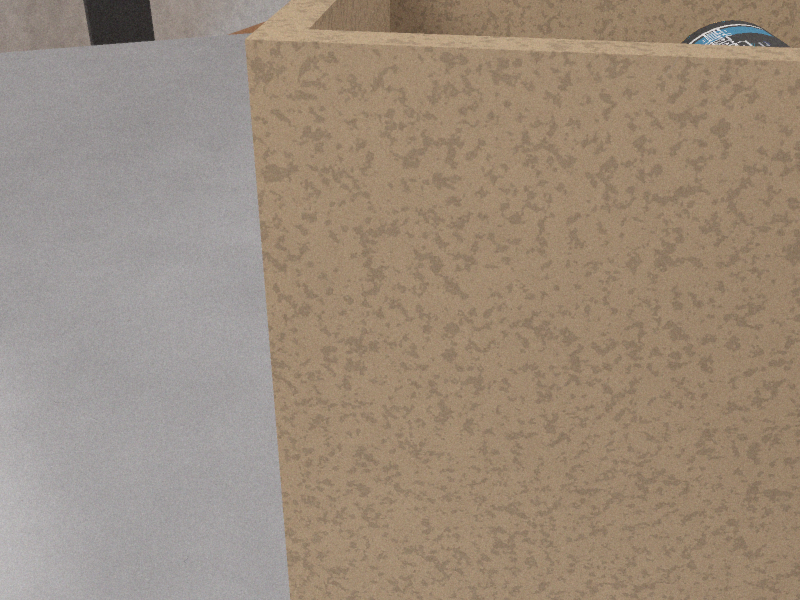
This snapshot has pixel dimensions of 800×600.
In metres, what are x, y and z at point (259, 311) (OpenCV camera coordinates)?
(-0.088, 0.007, 0.529)

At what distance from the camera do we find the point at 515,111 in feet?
0.73

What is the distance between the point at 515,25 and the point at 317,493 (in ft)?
0.76

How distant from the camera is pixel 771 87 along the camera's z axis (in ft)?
0.70

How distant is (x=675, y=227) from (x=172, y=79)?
2.763 ft

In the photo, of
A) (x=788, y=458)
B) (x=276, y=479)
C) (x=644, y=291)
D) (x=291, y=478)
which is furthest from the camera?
(x=276, y=479)

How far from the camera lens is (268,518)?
0.38m

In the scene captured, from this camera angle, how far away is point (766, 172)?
22.3 cm

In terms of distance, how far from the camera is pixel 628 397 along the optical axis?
0.26 metres

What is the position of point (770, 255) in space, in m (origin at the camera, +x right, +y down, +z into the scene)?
(0.103, -0.012, 0.235)

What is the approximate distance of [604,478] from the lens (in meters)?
0.28

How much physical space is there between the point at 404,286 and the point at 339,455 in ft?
0.23

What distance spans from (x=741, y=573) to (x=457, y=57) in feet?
0.67

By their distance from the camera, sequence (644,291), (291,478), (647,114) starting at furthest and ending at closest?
1. (291,478)
2. (644,291)
3. (647,114)

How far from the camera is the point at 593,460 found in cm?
27.8

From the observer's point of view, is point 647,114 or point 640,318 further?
point 640,318

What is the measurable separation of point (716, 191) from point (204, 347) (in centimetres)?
33.7

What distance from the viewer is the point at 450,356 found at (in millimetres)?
264

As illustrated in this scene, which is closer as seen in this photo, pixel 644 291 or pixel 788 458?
pixel 644 291

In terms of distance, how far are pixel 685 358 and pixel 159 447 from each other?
266 mm

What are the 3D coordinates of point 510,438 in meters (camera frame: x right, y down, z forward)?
(0.036, 0.045, 0.278)

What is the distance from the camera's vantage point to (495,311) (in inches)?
10.01

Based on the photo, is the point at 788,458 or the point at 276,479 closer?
the point at 788,458
